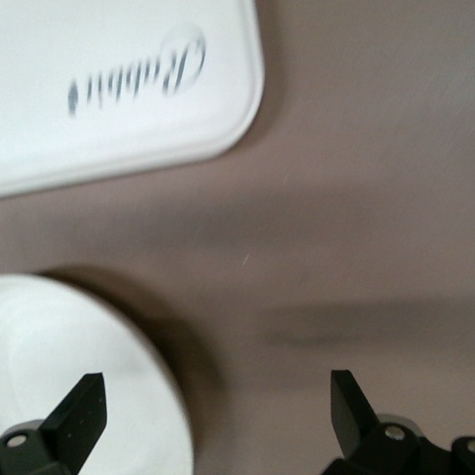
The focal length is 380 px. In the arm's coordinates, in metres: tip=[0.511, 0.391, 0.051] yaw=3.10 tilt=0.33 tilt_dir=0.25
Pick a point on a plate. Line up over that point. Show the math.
Plate: pixel (18, 338)
Where the gripper would land: (252, 328)
Gap right in the image ≈ -0.165 m
Gap up in the image ≈ -0.027 m
Image right, in the arm's axes = (cos(yaw), sin(yaw)) = (cos(3.10), sin(3.10)) = (-0.999, 0.042)
Image up, in the arm's axes = (-sin(yaw), cos(yaw)) = (-0.042, -0.999)
Move = gap right × image right + gap up × image up = -0.165 × (-0.999, 0.042) + (-0.027) × (-0.042, -0.999) = (0.166, 0.020) m
Goal = tip + move = (0.511, 0.391) + (0.166, 0.020) = (0.677, 0.411) m
Length of the move = √(0.166² + 0.020²) = 0.167 m
Lined up already (within 0.02 m)? 0.167 ≥ 0.02, so no
